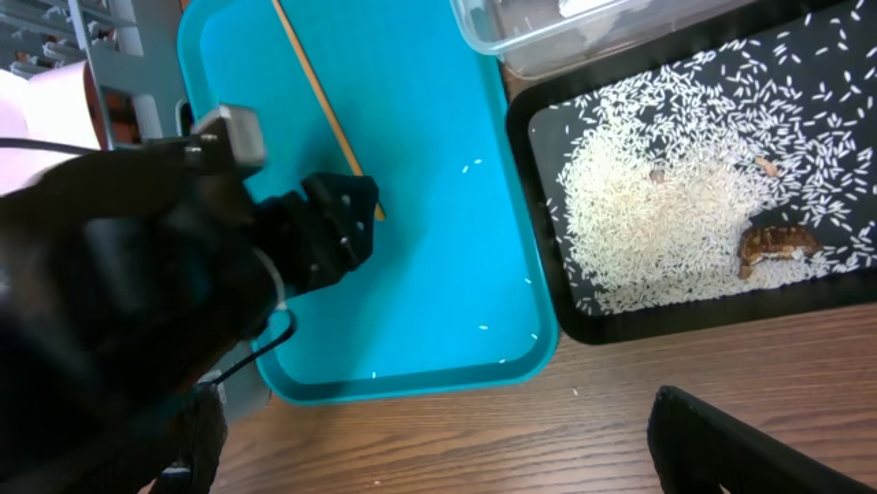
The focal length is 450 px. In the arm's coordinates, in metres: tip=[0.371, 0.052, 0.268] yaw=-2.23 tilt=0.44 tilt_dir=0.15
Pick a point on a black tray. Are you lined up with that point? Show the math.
Black tray: pixel (839, 290)
Going straight down, the gripper lands at: (548, 250)
Offset right in the image: about 0.181 m
Offset up in the image: about -0.014 m
Image right, in the arm's axes = (cos(yaw), sin(yaw)) = (cos(-2.23), sin(-2.23)) = (-0.612, -0.790)
Image up, in the arm's axes = (-sin(yaw), cos(yaw)) = (0.790, -0.612)
Move = offset right * image right + offset up * image up = 0.181 * (-0.612, -0.790) + (-0.014) * (0.790, -0.612) = (-0.122, -0.134) m
New position = tip + move = (0.371, 0.052) + (-0.122, -0.134) = (0.249, -0.082) m
Distance to move = sqrt((-0.122)^2 + (-0.134)^2) = 0.181 m
Lined up (within 0.02 m)? 0.181 >= 0.02, so no
